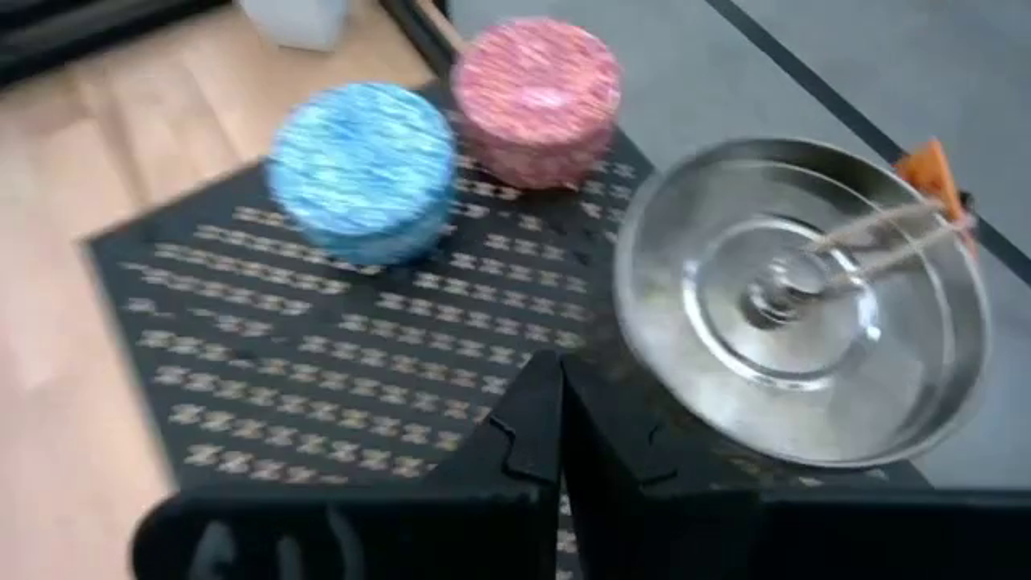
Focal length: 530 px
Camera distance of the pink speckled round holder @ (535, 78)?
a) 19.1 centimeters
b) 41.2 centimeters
a
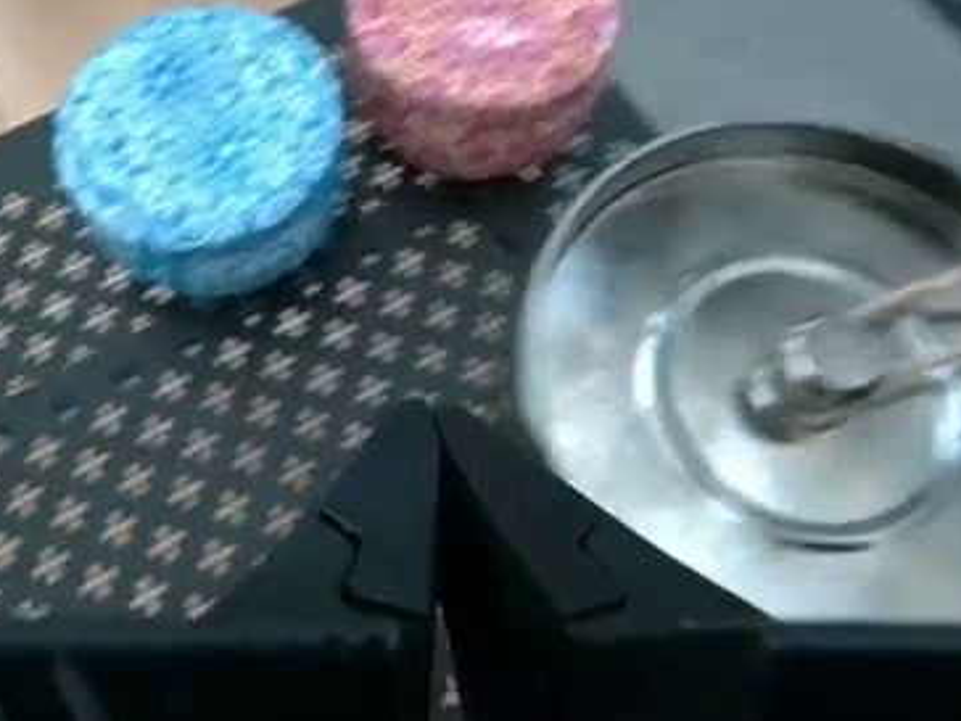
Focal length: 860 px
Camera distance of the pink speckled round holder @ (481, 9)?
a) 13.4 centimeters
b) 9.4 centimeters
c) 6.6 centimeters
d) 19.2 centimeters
d
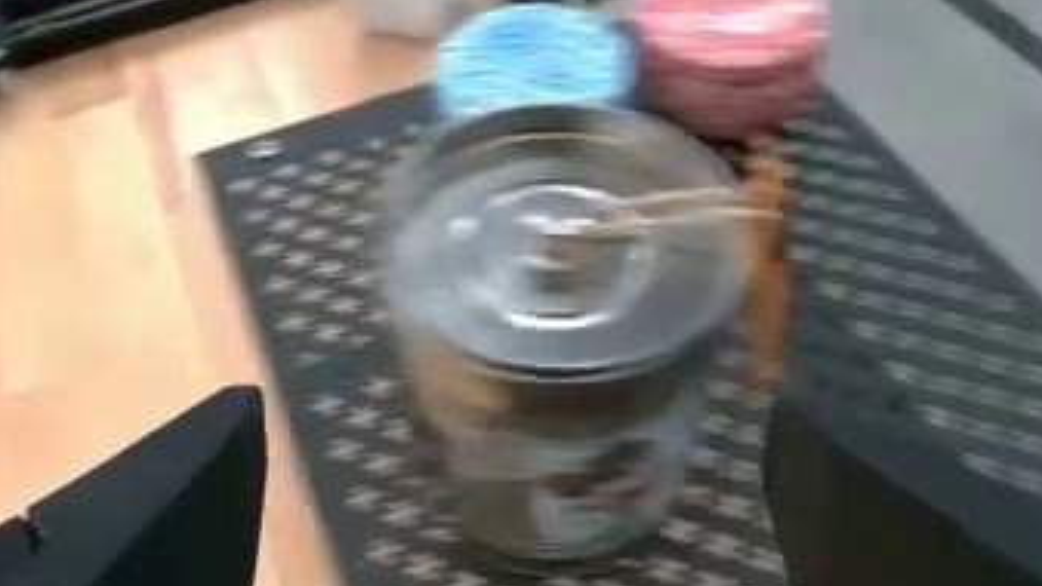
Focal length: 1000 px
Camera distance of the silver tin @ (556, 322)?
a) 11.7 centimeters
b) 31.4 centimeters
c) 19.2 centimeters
c
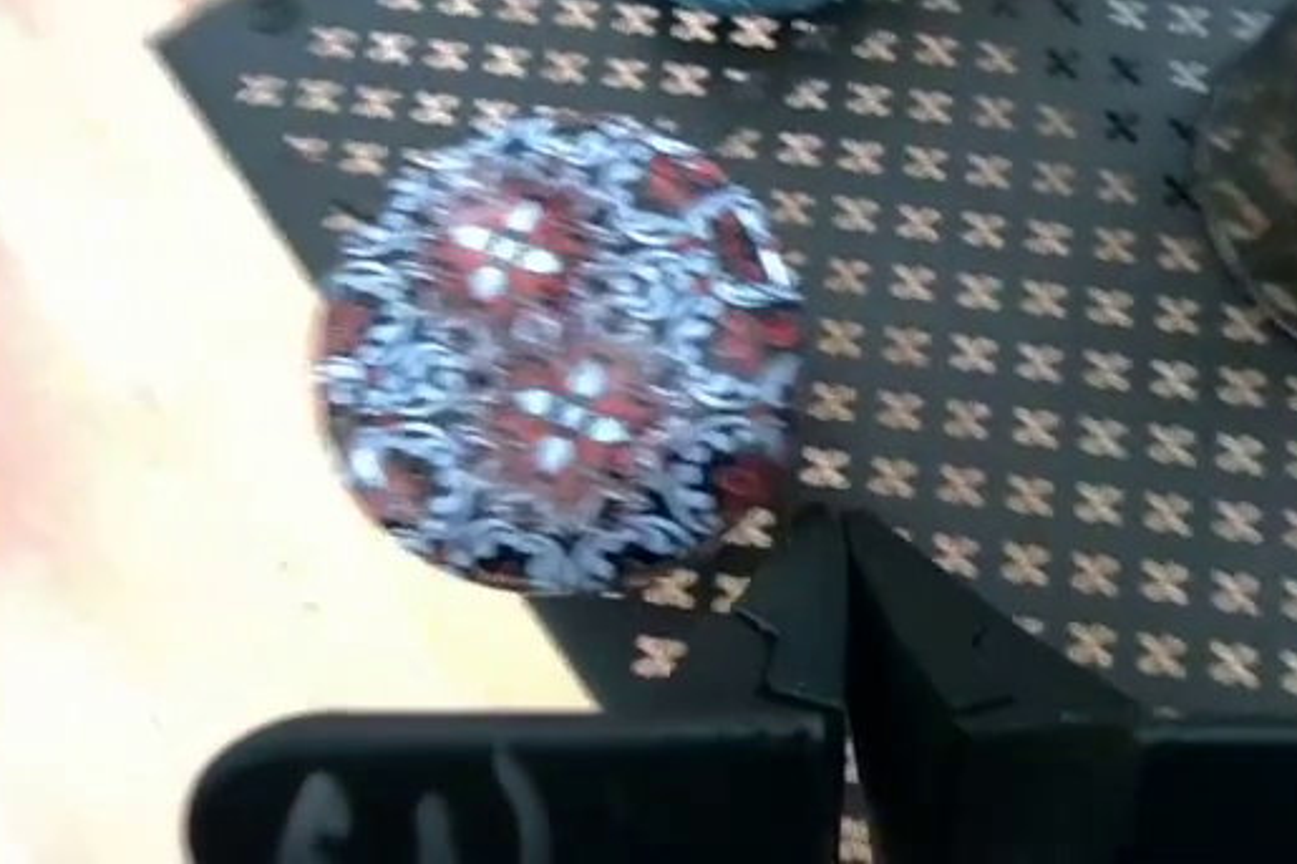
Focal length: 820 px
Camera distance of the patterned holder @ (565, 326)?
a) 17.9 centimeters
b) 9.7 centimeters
b
